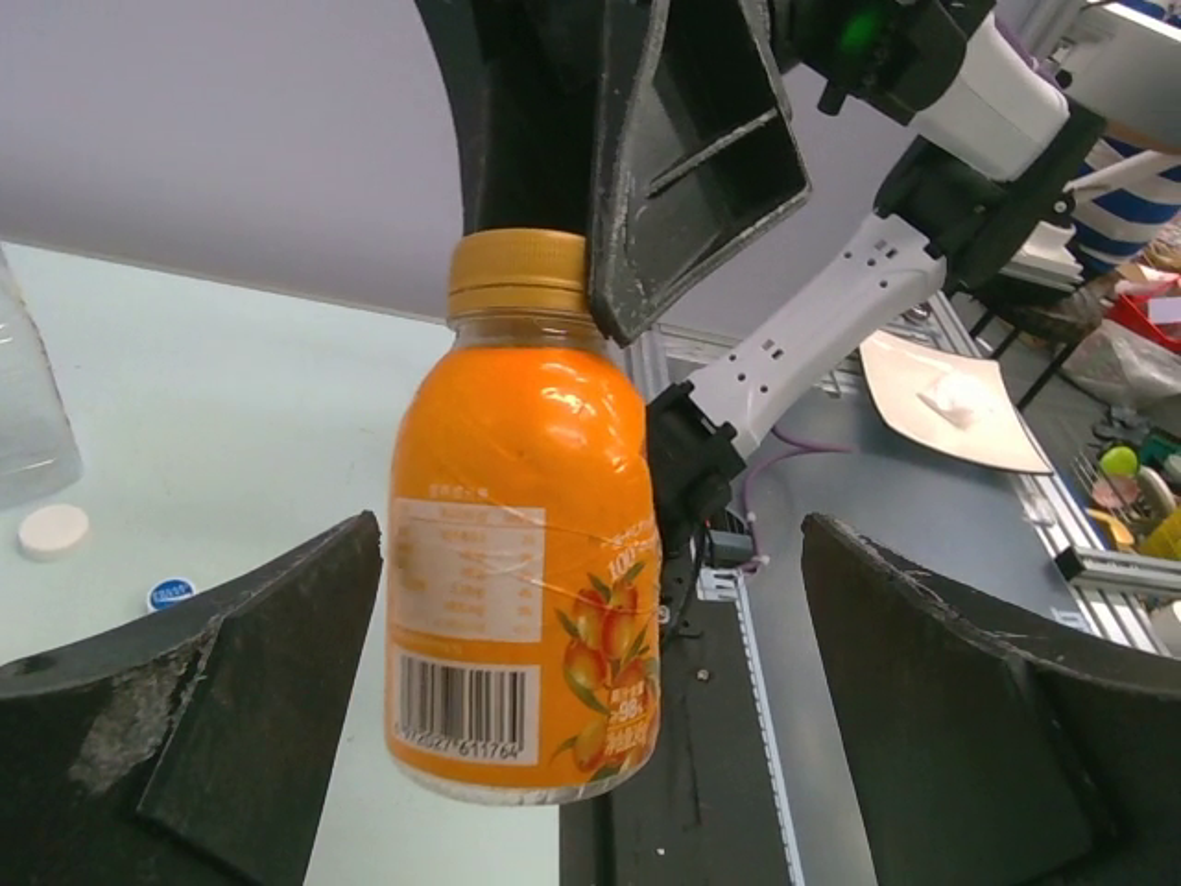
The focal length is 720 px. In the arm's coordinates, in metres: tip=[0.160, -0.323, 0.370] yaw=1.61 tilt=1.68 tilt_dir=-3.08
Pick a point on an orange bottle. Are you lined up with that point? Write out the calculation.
Orange bottle: pixel (526, 574)
Where the gripper would land if it went straight down: (587, 534)
Gap right in the picture: about -0.011 m
Gap up in the picture: about -0.008 m
Picture right, in the arm's axes = (cos(yaw), sin(yaw)) = (cos(1.61), sin(1.61)) = (-0.039, 0.999)
Picture up, in the arm's axes = (-sin(yaw), cos(yaw)) = (-0.999, -0.039)
Move = gap right * picture right + gap up * picture up = -0.011 * (-0.039, 0.999) + (-0.008) * (-0.999, -0.039) = (0.008, -0.011) m
Target = tip + move = (0.160, -0.323) + (0.008, -0.011) = (0.168, -0.334) m
Length of the move = sqrt(0.008^2 + (-0.011)^2) = 0.014 m
Lined up (within 0.02 m)? 0.014 < 0.02, so yes
